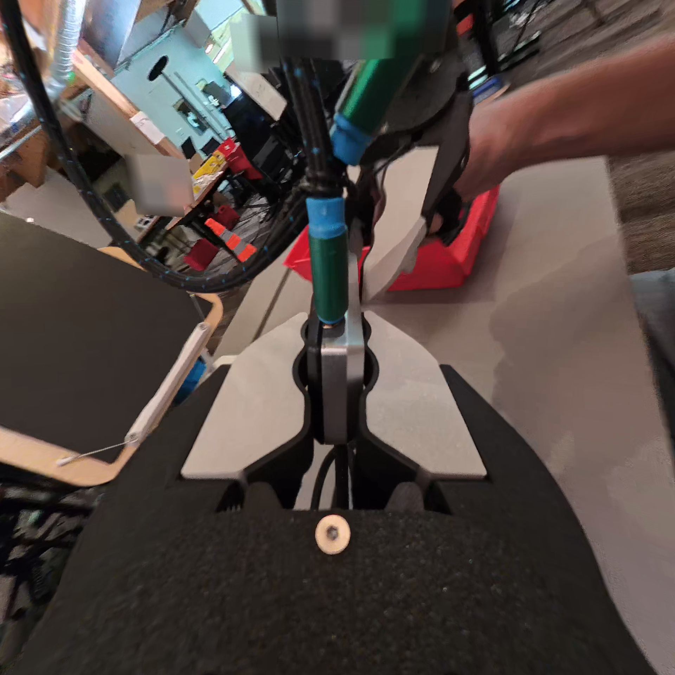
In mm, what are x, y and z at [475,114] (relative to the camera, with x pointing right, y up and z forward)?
(101, 164, 208)

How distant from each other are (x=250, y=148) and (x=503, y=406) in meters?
2.941

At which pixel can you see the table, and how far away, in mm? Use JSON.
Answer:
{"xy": [547, 365], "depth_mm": 258}

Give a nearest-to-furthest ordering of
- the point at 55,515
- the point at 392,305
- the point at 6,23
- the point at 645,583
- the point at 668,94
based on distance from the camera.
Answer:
the point at 6,23, the point at 645,583, the point at 668,94, the point at 392,305, the point at 55,515

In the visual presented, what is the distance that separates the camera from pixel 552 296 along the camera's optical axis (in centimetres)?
28.9

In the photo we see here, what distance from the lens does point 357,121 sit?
6.4cm

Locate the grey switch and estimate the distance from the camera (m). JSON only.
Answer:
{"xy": [341, 387], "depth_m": 0.086}

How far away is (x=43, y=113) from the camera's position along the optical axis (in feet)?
0.320

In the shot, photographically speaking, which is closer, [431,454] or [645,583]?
[431,454]

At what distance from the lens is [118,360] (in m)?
0.435

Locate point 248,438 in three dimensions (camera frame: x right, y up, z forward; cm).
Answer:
(-2.2, -2.5, 7.0)

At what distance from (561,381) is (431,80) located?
0.808 feet

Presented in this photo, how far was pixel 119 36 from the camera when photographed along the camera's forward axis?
12.541 ft

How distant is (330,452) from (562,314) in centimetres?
26.5

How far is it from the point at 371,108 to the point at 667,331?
0.417 meters

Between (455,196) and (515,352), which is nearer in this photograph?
(455,196)

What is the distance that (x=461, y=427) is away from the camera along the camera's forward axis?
73mm

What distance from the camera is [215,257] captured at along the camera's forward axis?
14.074ft

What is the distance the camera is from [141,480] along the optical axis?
6.1cm
